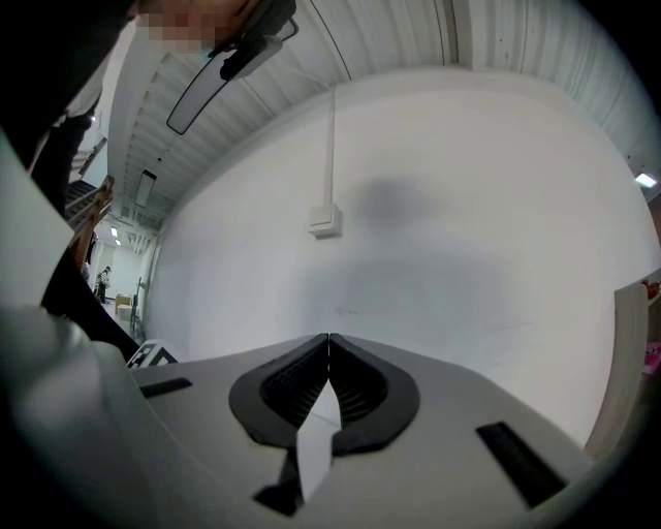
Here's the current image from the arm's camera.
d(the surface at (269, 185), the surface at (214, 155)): 58 in
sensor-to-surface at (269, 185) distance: 27 in
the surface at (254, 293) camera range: 22 in
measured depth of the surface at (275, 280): 21 in
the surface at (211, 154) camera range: 52 in
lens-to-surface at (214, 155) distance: 53 in
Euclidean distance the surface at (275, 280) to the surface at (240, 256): 10 in
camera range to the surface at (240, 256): 26 in
